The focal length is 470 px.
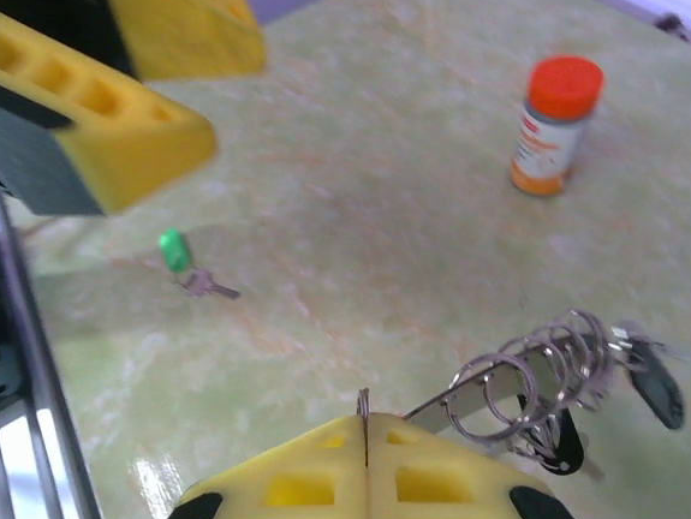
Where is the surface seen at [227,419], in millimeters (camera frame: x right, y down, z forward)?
(-86, 117, 343)

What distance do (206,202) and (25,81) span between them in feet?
1.15

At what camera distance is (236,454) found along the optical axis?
0.33m

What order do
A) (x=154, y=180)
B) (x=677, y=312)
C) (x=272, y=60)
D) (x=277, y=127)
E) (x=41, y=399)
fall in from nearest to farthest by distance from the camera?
(x=154, y=180) < (x=677, y=312) < (x=41, y=399) < (x=277, y=127) < (x=272, y=60)

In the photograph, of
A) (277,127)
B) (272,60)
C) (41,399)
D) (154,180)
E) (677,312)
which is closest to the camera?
(154,180)

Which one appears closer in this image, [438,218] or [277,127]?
[438,218]

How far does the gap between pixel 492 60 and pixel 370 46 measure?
0.15 meters

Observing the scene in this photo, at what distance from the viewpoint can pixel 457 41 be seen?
55.0cm

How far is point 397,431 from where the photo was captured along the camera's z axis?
0.08 meters

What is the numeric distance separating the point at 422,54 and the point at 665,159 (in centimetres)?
28.3

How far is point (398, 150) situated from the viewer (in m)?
0.47

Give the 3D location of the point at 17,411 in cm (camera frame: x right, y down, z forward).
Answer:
(-25.7, 11.9, 37.0)

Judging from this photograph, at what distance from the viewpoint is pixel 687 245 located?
36.9 cm

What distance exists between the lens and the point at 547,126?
348 millimetres

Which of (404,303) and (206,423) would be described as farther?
(404,303)

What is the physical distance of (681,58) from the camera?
0.49 m

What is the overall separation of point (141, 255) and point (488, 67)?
1.366 ft

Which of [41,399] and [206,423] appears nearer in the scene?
[206,423]

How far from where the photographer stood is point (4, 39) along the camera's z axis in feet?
0.38

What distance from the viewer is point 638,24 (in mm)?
526

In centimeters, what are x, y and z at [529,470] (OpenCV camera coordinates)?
(11.9, 13.6, 29.9)

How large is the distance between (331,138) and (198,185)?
0.14 m

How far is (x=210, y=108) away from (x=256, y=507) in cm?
54.1
